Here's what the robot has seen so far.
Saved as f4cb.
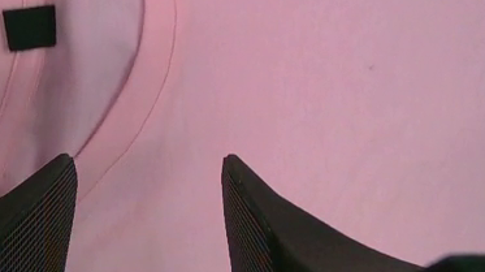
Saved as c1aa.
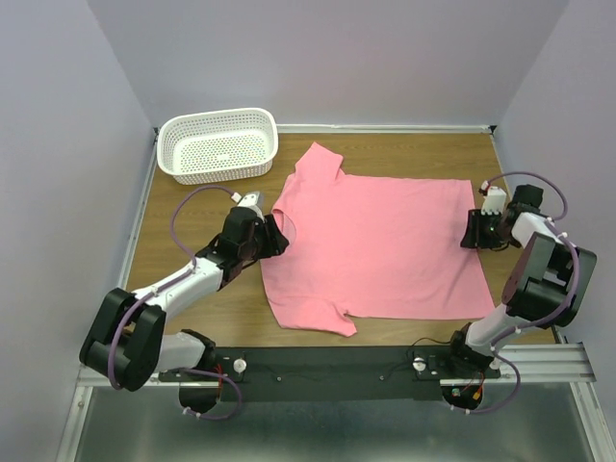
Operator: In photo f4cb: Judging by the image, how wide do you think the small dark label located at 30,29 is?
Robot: 0.018 m.
